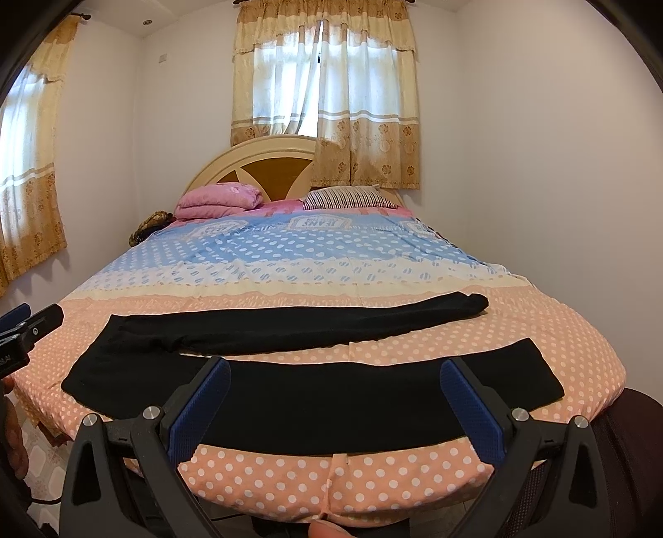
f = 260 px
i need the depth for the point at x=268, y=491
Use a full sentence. The depth of the point at x=268, y=491 is 20.2 cm.
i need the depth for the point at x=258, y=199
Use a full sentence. The depth of the point at x=258, y=199 is 169.7 cm.
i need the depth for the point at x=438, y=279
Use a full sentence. The depth of the point at x=438, y=279 is 60.9 cm.
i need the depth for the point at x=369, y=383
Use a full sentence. The depth of the point at x=369, y=383 is 32.0 cm.
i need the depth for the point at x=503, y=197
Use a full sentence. The depth of the point at x=503, y=197 is 140.5 cm.
